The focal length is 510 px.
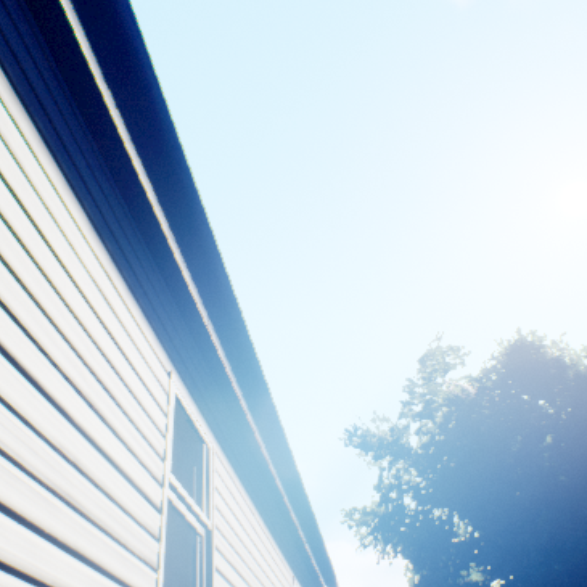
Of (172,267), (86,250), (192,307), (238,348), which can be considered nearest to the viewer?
(86,250)

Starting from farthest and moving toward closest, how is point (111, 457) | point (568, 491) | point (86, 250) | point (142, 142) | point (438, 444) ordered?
point (438, 444), point (568, 491), point (142, 142), point (86, 250), point (111, 457)

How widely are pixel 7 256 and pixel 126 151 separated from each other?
142 centimetres

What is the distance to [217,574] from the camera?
3649mm

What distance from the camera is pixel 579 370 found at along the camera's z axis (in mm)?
30816

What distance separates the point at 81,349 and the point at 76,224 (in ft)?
2.19

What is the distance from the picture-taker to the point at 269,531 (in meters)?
6.01

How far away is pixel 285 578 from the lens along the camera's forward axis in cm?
642

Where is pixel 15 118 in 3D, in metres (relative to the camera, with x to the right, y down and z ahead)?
(-1.13, -0.69, 2.47)

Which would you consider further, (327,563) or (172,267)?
(327,563)

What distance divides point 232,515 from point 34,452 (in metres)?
2.92

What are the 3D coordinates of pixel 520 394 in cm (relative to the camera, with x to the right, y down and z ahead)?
(1607, 720, 3398)

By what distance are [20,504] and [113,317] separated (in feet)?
4.29

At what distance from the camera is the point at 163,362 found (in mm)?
3588

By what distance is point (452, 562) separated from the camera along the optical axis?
1210 inches

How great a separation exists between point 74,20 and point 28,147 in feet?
2.82

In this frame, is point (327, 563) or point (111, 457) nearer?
point (111, 457)

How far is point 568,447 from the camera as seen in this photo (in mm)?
29248

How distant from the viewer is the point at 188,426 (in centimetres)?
408

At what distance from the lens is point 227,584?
3.83 metres

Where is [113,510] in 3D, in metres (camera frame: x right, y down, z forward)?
(-0.83, 1.02, 2.38)

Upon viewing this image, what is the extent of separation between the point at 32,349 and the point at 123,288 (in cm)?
111

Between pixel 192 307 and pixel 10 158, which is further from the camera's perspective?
pixel 192 307
